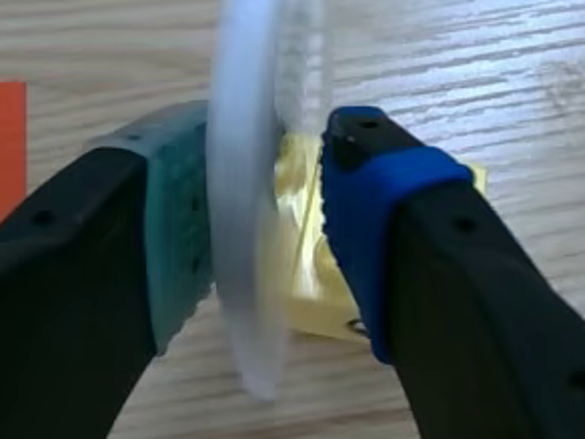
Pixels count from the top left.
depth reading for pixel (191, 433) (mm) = 161
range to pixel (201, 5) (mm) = 187
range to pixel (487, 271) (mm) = 78
